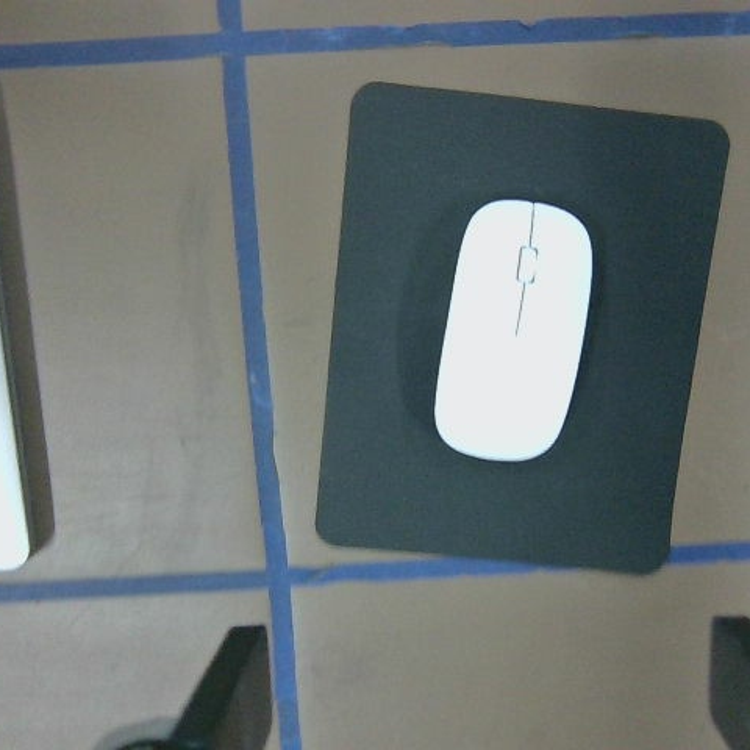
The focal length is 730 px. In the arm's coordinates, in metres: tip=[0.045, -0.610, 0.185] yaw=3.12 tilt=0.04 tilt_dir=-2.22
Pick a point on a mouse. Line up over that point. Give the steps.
Mouse: pixel (517, 352)
Where the gripper would land: (449, 471)
Offset right in the image ≈ 0.030 m
Offset up in the image ≈ 0.055 m
Image right, in the arm's axes = (cos(yaw), sin(yaw)) = (cos(3.12), sin(3.12)) = (-1.000, 0.022)
Image up, in the arm's axes = (-sin(yaw), cos(yaw)) = (-0.022, -1.000)
Move = offset right × image right + offset up × image up = 0.030 × (-1.000, 0.022) + 0.055 × (-0.022, -1.000) = (-0.031, -0.054) m
Goal = tip + move = (0.045, -0.610) + (-0.031, -0.054) = (0.014, -0.664) m
Length of the move = √((-0.031)² + (-0.054)²) = 0.062 m
Lined up to begin with (within 0.02 m)? 0.062 ≥ 0.02, so no
